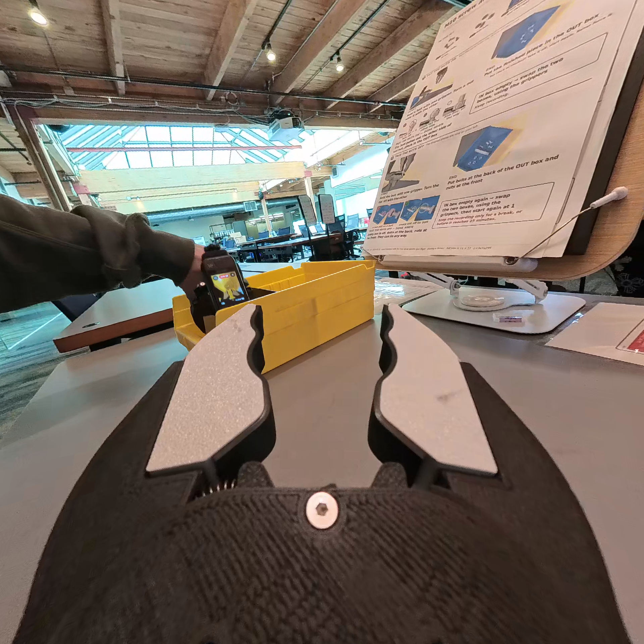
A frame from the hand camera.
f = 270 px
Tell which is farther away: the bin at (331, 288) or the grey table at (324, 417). I think the bin.
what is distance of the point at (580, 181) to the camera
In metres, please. 0.253 m from the camera.
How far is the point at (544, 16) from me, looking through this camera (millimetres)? The depth is 320 mm.
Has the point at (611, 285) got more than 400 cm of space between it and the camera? no
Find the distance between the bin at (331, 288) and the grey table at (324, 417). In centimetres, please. 20.0 cm or so.
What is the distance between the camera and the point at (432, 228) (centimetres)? I'd estimate 37.3 cm.
